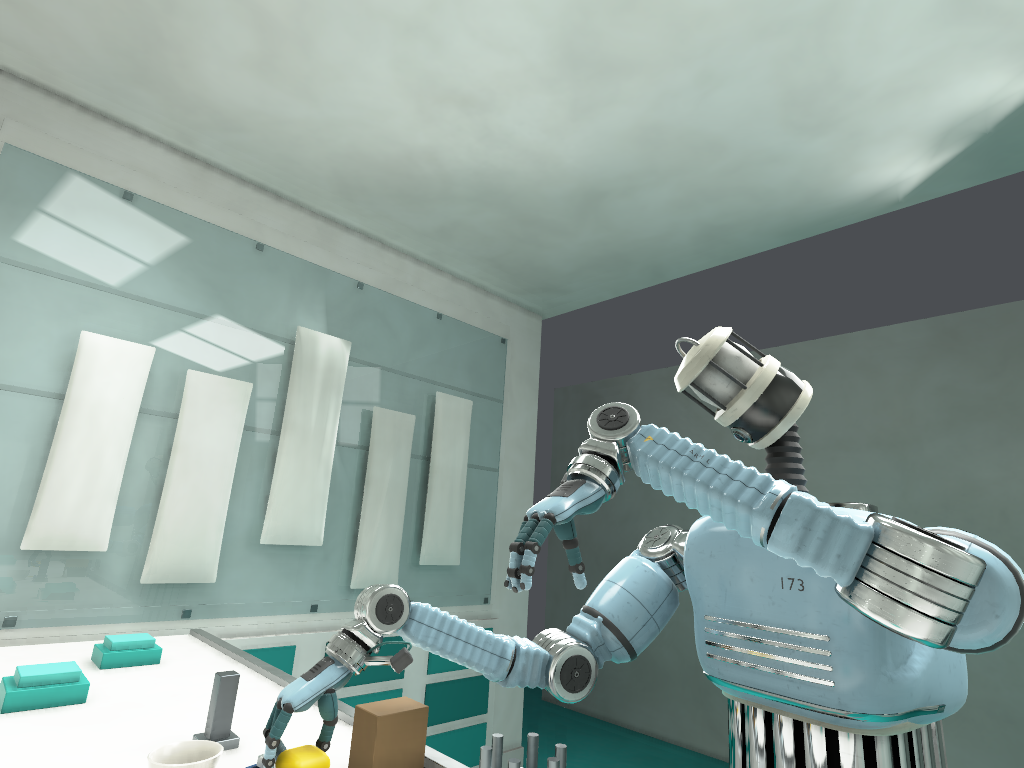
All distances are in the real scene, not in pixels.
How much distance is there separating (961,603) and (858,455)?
3.113 metres

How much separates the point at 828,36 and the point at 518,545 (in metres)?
1.728

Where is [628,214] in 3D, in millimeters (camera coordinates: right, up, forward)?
(513, 746, 2439)

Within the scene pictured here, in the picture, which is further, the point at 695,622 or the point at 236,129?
the point at 236,129

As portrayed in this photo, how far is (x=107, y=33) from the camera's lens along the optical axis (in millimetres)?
1680

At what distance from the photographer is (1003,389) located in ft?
9.037

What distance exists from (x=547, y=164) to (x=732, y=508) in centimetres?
185.6

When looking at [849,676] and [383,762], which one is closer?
[849,676]

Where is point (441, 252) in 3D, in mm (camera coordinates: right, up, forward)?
(-365, 682, 2872)

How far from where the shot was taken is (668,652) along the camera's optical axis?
3663mm

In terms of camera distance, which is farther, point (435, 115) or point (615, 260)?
point (615, 260)

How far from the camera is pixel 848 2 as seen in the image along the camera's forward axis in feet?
4.748

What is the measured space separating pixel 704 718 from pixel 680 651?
15.10 inches

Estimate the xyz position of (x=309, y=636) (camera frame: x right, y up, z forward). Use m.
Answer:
(-0.818, -1.020, 2.238)

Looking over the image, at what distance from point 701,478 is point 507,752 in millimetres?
2909

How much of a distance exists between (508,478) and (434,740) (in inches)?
51.71

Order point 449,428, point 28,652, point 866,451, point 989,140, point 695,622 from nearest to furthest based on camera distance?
1. point 695,622
2. point 28,652
3. point 989,140
4. point 449,428
5. point 866,451

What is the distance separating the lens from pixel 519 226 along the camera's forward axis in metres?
2.586

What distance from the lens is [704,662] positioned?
0.867 meters

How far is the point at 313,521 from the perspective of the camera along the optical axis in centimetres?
226.9

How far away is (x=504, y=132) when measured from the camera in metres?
1.990

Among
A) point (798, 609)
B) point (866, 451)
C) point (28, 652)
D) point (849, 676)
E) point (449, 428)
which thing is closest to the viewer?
point (849, 676)

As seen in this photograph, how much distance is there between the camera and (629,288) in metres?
3.146
